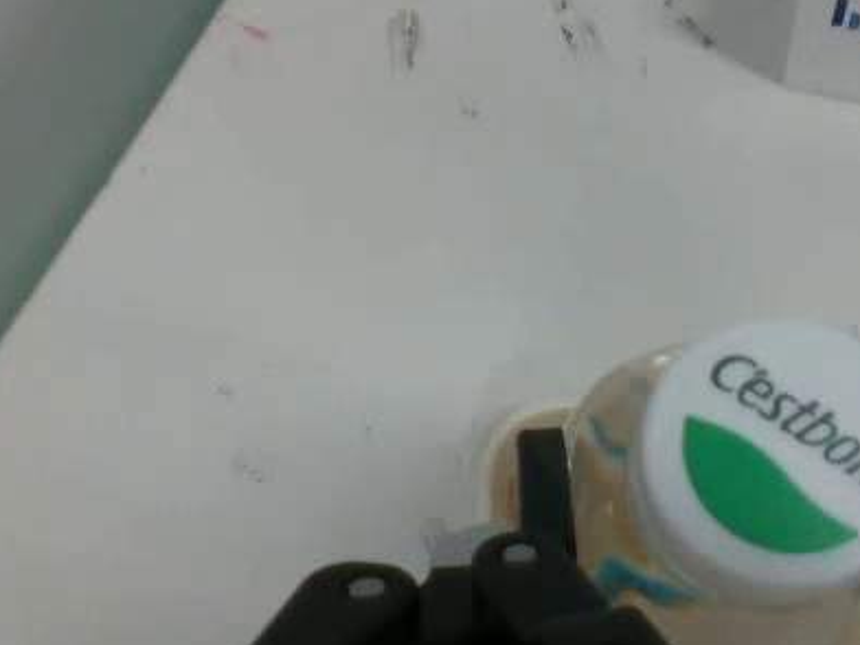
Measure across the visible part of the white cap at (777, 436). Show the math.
Real size ≈ 3.6 cm
Edge pixels: (777, 323), (777, 604)
Size in pixels = 604 − 323 = 281 px
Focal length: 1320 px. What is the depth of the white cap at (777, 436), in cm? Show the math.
Depth = focal length × real size / size in pixels = 1320 × 3.6 / 281 = 16.9 cm
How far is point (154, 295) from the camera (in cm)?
39.8
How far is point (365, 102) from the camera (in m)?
0.42
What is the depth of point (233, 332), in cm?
39.1
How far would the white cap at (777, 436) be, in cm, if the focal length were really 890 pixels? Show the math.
Depth = focal length × real size / size in pixels = 890 × 3.6 / 281 = 11.4 cm
